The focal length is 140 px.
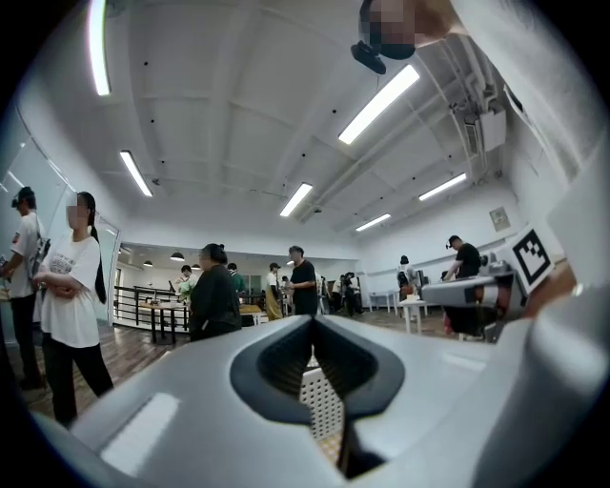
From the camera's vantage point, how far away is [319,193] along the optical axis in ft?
12.028

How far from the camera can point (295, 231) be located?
457.9cm

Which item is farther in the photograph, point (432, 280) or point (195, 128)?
point (432, 280)

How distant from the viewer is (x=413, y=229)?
418.1cm

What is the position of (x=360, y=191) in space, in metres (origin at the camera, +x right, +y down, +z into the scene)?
(1.379, -1.353, 3.476)

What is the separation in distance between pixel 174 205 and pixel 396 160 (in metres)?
5.459

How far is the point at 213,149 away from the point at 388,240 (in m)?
5.713

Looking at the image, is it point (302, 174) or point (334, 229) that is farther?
point (334, 229)

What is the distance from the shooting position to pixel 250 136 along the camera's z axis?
83.63 inches

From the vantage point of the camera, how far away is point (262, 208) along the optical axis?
4.195 m

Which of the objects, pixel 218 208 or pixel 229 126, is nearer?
pixel 229 126

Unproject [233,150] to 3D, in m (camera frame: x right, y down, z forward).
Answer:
(-1.435, -1.804, 2.313)

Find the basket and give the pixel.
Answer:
[326, 407]

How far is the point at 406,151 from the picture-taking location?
2.235 meters

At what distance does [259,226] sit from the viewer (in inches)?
158.65

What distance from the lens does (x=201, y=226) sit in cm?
324.6

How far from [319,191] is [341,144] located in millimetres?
1418

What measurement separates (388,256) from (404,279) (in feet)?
7.389
